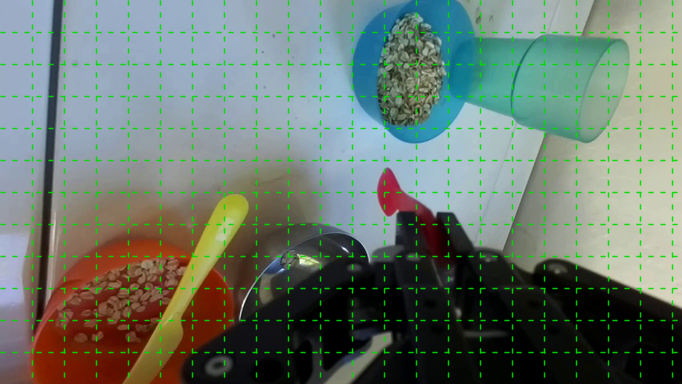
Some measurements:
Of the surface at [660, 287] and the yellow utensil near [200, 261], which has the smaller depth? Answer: The yellow utensil near [200, 261]
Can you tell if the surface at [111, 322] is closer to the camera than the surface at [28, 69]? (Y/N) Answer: N
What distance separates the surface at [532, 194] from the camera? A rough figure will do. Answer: 69 cm
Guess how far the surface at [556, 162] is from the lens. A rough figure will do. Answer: 66 cm
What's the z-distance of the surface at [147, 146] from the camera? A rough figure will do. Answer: 27 cm
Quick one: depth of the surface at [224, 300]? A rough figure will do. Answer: 30 cm
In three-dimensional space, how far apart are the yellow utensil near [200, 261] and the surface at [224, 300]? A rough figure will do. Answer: 5 cm
